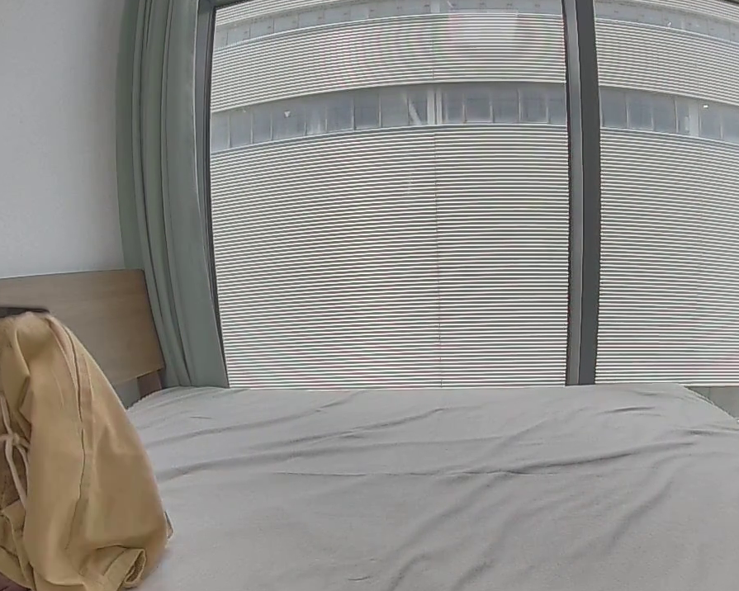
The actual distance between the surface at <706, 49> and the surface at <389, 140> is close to 1274mm.
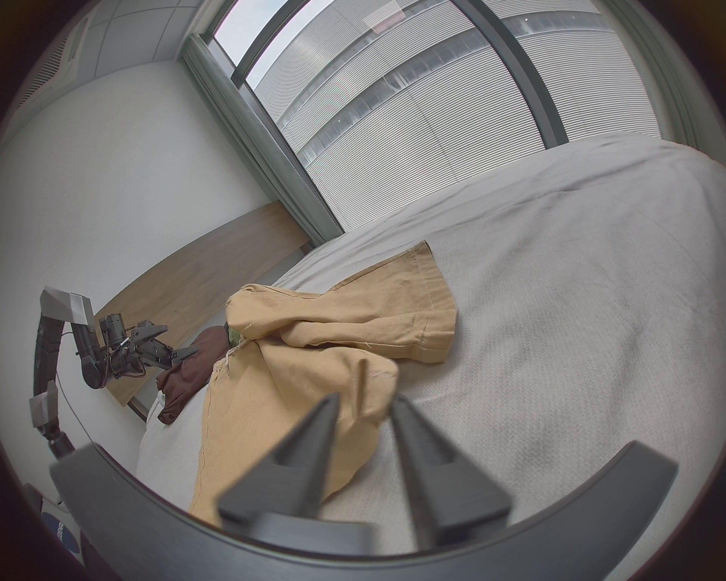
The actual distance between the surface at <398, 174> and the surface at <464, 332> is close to 1144mm.
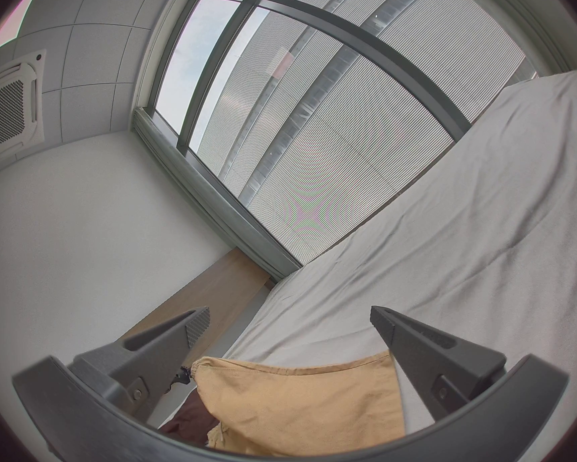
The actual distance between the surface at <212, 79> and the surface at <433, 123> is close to 1631mm.
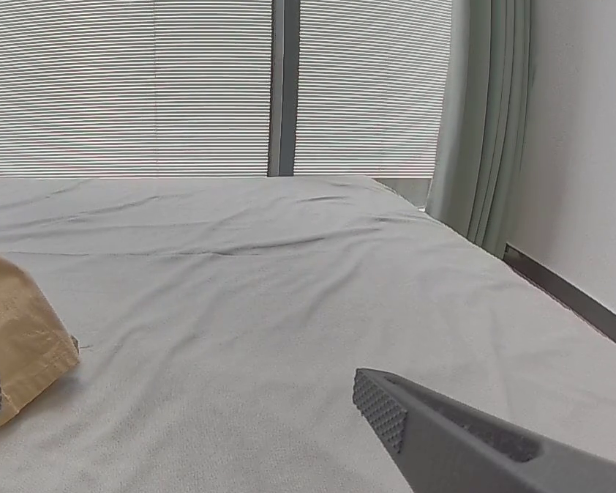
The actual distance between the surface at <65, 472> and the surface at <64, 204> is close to 903mm.
